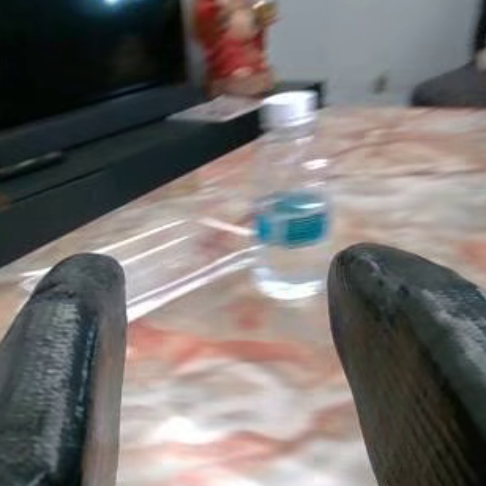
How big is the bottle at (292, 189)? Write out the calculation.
Physical size ≈ 14.0 cm
Edges: (292, 92), (292, 299)
Apparent size = 299 - 92 = 207 px
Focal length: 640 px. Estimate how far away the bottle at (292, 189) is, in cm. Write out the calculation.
Depth = focal length × physical size / apparent size = 640 × 14.0 / 207 = 43.3 cm
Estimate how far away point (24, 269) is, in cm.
56.4
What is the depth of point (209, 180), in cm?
76.1
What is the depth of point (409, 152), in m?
0.773
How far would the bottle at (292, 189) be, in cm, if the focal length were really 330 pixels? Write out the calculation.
Depth = focal length × physical size / apparent size = 330 × 14.0 / 207 = 22.3 cm
